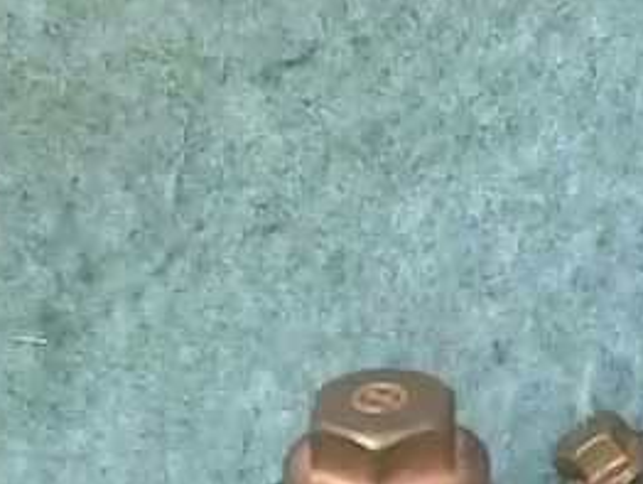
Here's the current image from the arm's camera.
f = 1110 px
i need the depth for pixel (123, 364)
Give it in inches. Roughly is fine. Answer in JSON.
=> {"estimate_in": 9}
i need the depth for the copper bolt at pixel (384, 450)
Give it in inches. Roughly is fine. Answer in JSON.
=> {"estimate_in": 4}
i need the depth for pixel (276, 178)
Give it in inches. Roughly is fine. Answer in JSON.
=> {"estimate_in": 9}
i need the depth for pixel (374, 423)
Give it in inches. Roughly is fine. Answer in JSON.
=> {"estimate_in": 4}
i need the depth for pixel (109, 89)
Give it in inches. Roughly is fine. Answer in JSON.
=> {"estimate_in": 9}
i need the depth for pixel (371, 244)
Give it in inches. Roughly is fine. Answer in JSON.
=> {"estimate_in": 8}
